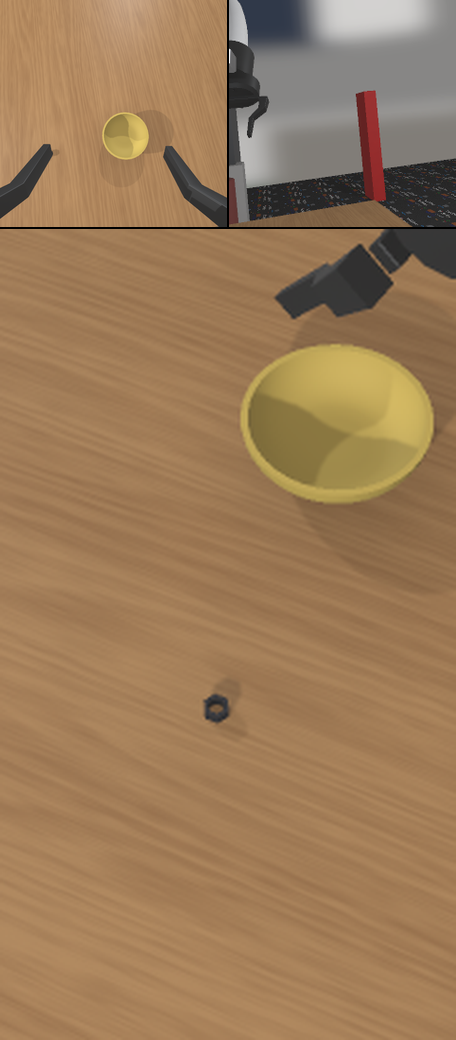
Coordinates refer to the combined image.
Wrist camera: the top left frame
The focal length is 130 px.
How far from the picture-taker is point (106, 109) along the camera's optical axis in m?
0.27

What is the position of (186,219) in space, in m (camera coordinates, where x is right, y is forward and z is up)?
(0.126, 0.234, -0.184)

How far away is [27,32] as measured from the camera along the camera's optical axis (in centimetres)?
29.7

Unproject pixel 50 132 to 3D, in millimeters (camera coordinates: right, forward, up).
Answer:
(-120, 252, -36)

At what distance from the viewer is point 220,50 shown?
31.6 centimetres

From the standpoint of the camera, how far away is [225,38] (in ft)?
1.06

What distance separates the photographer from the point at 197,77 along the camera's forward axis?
0.972 ft

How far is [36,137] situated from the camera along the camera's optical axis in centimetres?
24.9

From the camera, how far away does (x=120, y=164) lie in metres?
0.25

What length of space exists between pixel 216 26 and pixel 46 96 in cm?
43.1

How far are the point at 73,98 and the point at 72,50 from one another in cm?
11.1

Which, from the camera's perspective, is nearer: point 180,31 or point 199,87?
point 199,87

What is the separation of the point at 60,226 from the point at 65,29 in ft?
1.26

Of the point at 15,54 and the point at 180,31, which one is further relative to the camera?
the point at 180,31

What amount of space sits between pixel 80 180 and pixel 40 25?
339 mm

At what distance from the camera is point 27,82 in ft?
0.89
